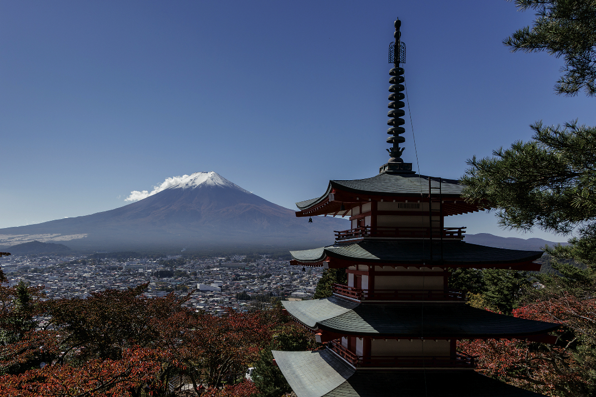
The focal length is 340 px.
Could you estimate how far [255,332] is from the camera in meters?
22.9

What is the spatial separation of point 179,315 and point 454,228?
17.6 meters

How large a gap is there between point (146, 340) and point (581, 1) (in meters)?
22.7

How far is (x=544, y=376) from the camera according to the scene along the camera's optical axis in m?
13.9

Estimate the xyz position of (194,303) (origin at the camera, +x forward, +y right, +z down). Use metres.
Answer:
(60.69, -18.17, 18.56)

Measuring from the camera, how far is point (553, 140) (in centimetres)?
584

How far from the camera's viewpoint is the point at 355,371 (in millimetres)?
9250

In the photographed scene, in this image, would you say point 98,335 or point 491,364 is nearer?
point 491,364

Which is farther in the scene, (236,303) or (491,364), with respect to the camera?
(236,303)

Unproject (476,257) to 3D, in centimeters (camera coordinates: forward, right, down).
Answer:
(880, 456, 151)

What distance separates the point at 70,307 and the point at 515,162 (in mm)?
21897

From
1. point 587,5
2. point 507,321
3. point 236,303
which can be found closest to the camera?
point 587,5

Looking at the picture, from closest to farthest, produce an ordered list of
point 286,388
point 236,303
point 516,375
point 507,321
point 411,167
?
1. point 507,321
2. point 411,167
3. point 516,375
4. point 286,388
5. point 236,303

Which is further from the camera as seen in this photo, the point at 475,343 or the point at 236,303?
the point at 236,303

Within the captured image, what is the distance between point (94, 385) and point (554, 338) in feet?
45.7

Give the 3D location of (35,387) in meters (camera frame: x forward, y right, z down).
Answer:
(11.41, -8.68, 6.25)

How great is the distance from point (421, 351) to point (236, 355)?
47.6 ft

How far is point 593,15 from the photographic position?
6.00m

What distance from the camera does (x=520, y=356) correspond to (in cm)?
1573

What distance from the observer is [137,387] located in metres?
14.3

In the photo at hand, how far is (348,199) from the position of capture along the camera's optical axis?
960cm

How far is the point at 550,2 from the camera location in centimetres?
627

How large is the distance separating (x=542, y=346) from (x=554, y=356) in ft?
9.87
